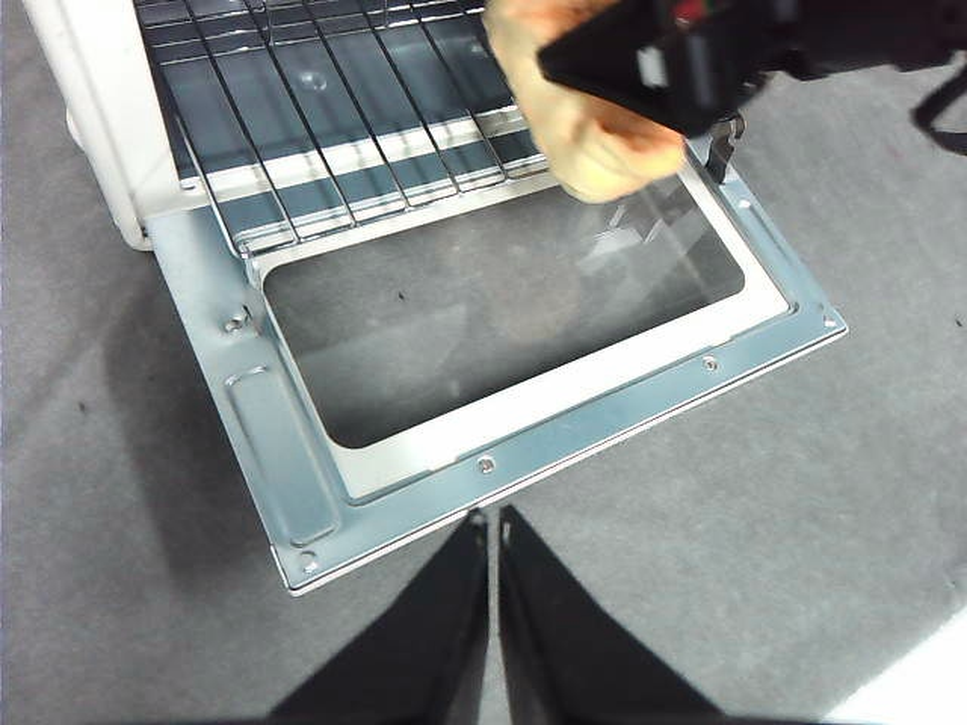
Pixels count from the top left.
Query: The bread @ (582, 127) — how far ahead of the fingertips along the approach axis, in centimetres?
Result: 17.6 cm
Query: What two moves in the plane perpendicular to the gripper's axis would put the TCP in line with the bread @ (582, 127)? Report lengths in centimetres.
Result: right 3.5 cm; up 6.4 cm
